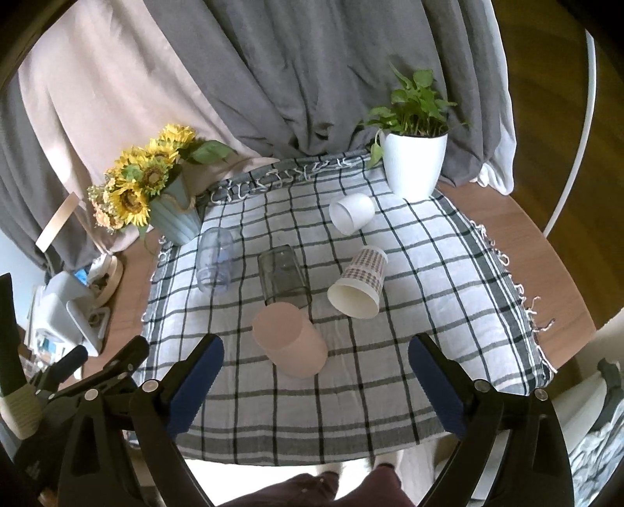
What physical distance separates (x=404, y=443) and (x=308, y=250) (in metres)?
0.357

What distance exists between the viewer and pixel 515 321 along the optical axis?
27.3 cm

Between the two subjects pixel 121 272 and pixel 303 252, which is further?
pixel 121 272

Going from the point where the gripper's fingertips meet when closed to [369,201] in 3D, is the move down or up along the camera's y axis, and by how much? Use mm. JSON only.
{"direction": "up", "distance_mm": 155}

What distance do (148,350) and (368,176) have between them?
566 mm

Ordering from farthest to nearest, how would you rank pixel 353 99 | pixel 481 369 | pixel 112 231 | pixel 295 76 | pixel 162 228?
pixel 162 228, pixel 353 99, pixel 295 76, pixel 112 231, pixel 481 369

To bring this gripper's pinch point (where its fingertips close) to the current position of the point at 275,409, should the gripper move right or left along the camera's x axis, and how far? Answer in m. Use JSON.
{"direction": "left", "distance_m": 0.056}

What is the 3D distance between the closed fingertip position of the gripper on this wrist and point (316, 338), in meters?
0.152

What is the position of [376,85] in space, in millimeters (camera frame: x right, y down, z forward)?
(142, -428, 434)

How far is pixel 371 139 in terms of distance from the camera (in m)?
0.559

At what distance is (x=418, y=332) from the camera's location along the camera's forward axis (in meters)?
0.311

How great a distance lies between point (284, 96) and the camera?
433 millimetres

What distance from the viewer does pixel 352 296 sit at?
33.2 centimetres

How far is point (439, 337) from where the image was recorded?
11.72 inches

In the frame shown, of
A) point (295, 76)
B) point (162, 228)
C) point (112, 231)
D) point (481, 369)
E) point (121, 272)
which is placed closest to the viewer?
point (481, 369)

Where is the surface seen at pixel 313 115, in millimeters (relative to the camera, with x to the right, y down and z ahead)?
(-5, -353, 480)

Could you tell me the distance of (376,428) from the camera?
24.4cm

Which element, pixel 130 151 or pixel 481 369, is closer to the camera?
pixel 481 369

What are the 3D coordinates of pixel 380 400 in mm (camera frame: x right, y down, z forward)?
(83, 171, 266)

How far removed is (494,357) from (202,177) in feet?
2.402

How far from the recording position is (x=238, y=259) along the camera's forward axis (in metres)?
0.468

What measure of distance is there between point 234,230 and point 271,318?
338mm

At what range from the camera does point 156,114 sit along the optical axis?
392 mm

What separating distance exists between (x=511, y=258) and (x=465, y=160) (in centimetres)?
25.3

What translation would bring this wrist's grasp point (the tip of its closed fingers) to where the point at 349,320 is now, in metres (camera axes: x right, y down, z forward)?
(0.048, 0.042, 0.216)

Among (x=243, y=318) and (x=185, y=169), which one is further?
(x=185, y=169)

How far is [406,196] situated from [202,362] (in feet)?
1.644
